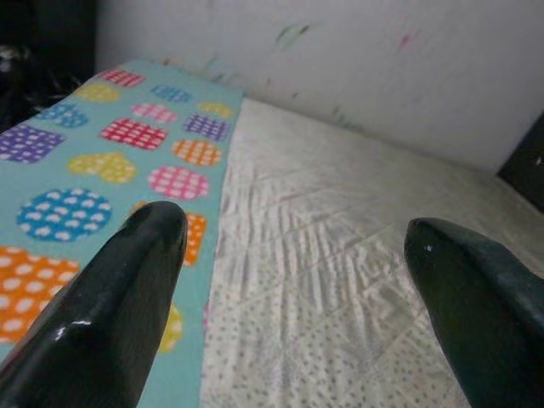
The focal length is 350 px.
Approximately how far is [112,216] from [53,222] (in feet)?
0.280

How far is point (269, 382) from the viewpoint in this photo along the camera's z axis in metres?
0.438

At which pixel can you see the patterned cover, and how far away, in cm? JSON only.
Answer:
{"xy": [76, 169], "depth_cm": 66.0}

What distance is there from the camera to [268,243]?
2.168 feet

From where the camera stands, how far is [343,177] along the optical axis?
102.8 centimetres

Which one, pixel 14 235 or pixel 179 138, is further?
pixel 179 138

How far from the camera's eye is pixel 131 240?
75mm

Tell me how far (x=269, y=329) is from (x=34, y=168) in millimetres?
511

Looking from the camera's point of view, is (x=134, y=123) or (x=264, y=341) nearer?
(x=264, y=341)

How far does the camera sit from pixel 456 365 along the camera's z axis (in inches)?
3.02

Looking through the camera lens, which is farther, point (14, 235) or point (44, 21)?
point (44, 21)

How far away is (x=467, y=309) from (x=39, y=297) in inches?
19.69

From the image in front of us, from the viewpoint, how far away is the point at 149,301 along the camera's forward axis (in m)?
0.074

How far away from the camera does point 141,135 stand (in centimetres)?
83.6

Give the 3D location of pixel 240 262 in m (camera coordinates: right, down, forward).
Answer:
(-0.061, 0.099, 0.597)

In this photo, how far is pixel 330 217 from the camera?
0.815 meters

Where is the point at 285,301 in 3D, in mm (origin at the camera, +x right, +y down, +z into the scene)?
(15, 155, 555)

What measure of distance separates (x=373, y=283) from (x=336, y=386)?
0.812ft
